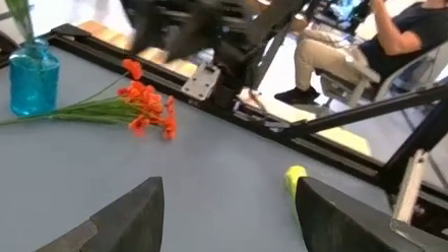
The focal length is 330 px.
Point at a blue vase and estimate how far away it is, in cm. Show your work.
Pixel: (33, 61)
Opposite edges: (34, 40), (34, 115)
Apparent span = 115 - 40 = 75 px
True span ≈ 10.8 cm
Depth = focal length · true span / apparent span = 330 · 10.8 / 75 = 47.5 cm
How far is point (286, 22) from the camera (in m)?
0.63
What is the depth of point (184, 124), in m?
0.60
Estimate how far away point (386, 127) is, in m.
3.00
